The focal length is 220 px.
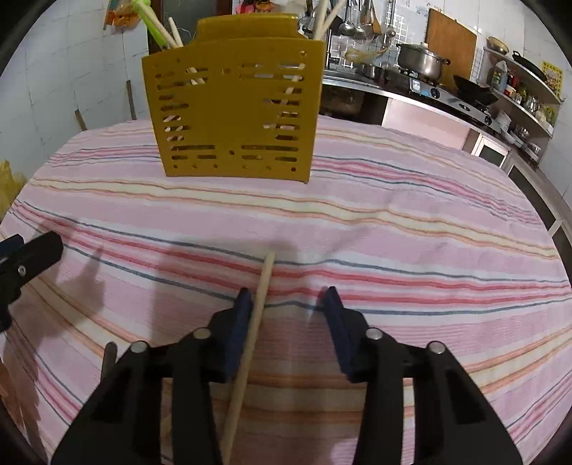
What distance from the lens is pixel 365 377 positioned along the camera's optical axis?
0.07m

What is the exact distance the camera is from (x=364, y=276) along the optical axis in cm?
13.6

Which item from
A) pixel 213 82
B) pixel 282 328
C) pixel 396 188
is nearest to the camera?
pixel 282 328

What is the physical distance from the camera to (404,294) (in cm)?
12.7

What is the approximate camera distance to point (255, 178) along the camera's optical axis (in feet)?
0.67

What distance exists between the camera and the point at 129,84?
104.6cm

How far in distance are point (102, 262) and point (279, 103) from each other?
191 millimetres

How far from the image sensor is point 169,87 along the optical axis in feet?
0.44

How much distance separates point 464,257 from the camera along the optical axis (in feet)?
0.48

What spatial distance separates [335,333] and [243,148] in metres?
0.16

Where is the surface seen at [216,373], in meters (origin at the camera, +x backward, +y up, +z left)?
(-0.064, -0.049, 0.025)

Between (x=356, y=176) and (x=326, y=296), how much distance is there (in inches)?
5.77

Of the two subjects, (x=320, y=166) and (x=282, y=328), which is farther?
(x=320, y=166)

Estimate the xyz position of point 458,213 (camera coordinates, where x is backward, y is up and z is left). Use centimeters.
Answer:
(-18.5, 2.4, -18.5)

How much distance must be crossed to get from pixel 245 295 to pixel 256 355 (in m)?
0.03

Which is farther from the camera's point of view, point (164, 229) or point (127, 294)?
point (164, 229)

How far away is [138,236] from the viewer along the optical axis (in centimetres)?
14.9

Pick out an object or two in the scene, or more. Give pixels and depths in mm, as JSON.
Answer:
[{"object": "bench", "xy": [411, 221], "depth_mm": 172}, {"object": "pale wooden chopstick", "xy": [256, 314], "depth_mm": 116}, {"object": "mustard-yellow perforated plastic utensil holder", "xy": [232, 106], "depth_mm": 153}]
